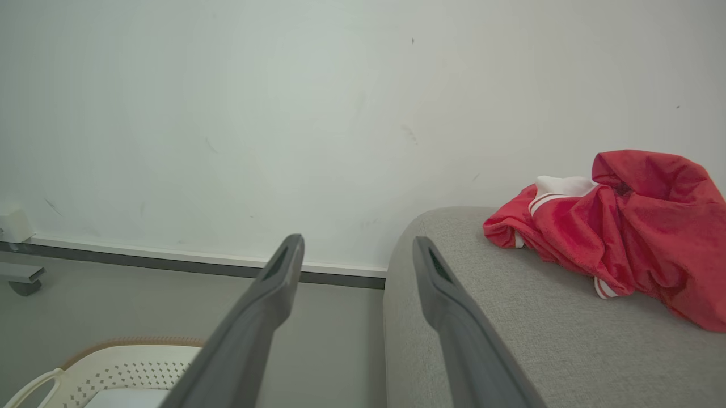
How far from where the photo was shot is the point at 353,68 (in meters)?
0.514

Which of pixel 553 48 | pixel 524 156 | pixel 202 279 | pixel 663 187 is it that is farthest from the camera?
pixel 202 279

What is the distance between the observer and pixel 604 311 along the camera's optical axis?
10.35 inches

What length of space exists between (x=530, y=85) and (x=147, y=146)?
2.661 feet

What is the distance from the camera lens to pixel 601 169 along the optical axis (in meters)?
0.295

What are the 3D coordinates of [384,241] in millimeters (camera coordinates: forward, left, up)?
(707, -63, -41)

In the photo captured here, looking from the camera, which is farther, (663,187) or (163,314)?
(163,314)

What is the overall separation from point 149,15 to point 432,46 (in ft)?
1.709

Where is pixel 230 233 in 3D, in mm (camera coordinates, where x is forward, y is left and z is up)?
(717, 336, -21)

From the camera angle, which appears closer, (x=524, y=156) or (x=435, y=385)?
(x=435, y=385)

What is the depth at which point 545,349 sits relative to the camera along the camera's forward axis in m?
0.237

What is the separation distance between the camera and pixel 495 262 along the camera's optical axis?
34.3 centimetres

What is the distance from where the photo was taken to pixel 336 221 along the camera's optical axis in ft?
2.244

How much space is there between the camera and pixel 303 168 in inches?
24.32

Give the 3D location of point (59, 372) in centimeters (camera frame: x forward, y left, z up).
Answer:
(36.9, 43.0, -21.1)

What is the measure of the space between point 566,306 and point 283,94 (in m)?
0.567

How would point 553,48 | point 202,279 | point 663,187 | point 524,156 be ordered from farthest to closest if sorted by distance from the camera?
point 202,279 > point 524,156 > point 553,48 > point 663,187

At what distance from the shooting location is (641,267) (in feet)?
0.834

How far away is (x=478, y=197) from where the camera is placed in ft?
2.071

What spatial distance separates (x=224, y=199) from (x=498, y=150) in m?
0.633

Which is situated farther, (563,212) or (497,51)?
(497,51)

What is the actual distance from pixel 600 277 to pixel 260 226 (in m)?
0.663

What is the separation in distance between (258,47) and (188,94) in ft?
0.587
